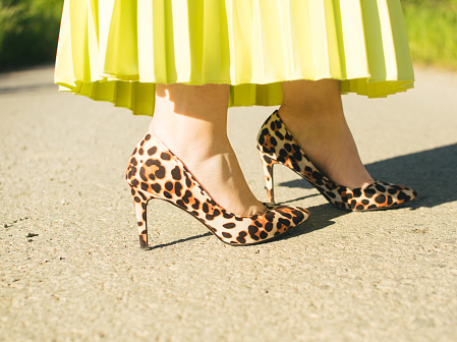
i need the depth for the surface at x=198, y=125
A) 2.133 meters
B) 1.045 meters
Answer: B
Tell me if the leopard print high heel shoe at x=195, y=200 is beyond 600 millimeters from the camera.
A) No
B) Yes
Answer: B
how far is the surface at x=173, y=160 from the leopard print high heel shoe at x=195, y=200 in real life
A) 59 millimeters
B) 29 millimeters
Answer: A
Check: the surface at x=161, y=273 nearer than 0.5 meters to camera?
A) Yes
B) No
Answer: B
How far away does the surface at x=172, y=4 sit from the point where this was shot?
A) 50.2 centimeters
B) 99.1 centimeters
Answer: B
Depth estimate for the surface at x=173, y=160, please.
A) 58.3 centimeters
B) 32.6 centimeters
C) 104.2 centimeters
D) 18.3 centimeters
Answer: C
